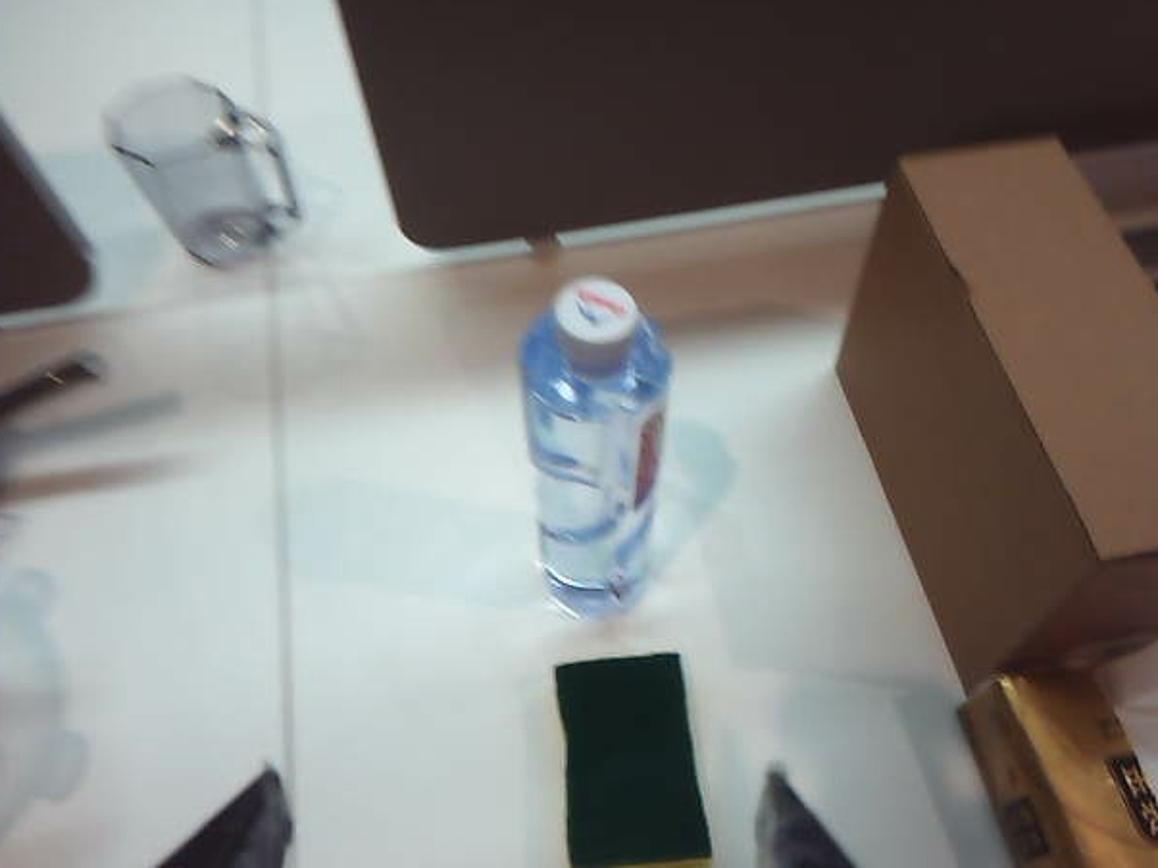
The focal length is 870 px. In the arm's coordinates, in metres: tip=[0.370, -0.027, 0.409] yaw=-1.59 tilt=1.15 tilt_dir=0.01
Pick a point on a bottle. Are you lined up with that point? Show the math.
Bottle: pixel (593, 455)
Where the gripper would land if lowered straight down: below the image
Offset right in the image ≈ -0.006 m
Offset up in the image ≈ 0.193 m
Image right, in the arm's axes = (cos(yaw), sin(yaw)) = (cos(-1.59), sin(-1.59)) = (-0.019, -1.000)
Image up, in the arm's axes = (-sin(yaw), cos(yaw)) = (1.000, -0.019)
Move = offset right × image right + offset up × image up = -0.006 × (-0.019, -1.000) + 0.193 × (1.000, -0.019) = (0.193, 0.002) m
Target = tip + move = (0.370, -0.027) + (0.193, 0.002) = (0.563, -0.025) m
Length of the move = √(0.193² + 0.002²) = 0.193 m
Lined up (within 0.02 m)? 0.193 ≥ 0.02, so no
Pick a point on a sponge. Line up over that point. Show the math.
Sponge: pixel (631, 763)
Where the gripper would land if lowered straight down: below the image
Offset right in the image ≈ 0.008 m
Offset up in the image ≈ 0.117 m
Image right, in the arm's axes = (cos(yaw), sin(yaw)) = (cos(-1.59), sin(-1.59)) = (-0.019, -1.000)
Image up, in the arm's axes = (-sin(yaw), cos(yaw)) = (1.000, -0.019)
Move = offset right × image right + offset up × image up = 0.008 × (-0.019, -1.000) + 0.117 × (1.000, -0.019) = (0.117, -0.010) m
Target = tip + move = (0.370, -0.027) + (0.117, -0.010) = (0.487, -0.037) m
Length of the move = √(0.117² + (-0.010)²) = 0.117 m
Already lined up (within 0.02 m)? 0.117 ≥ 0.02, so no
